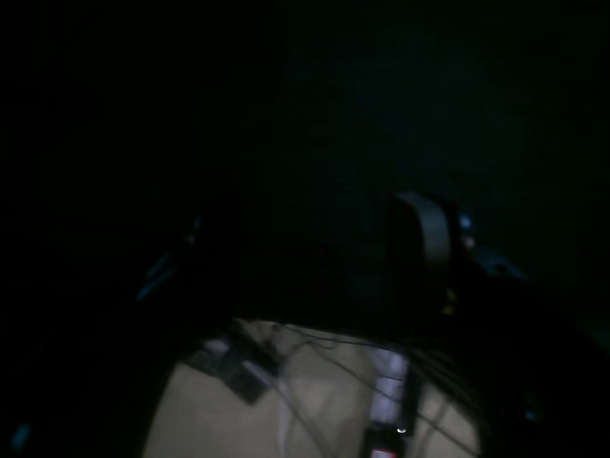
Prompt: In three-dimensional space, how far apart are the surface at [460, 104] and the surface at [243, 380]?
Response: 0.809 m

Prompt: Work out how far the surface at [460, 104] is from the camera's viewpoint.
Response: 0.160 m

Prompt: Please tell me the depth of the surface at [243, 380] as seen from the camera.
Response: 0.819 m

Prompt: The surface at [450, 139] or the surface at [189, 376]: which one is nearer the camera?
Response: The surface at [450, 139]

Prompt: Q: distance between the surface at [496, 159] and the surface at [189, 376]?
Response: 0.846 m

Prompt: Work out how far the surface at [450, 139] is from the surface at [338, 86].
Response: 0.058 m

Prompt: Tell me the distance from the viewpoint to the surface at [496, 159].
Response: 0.159 m

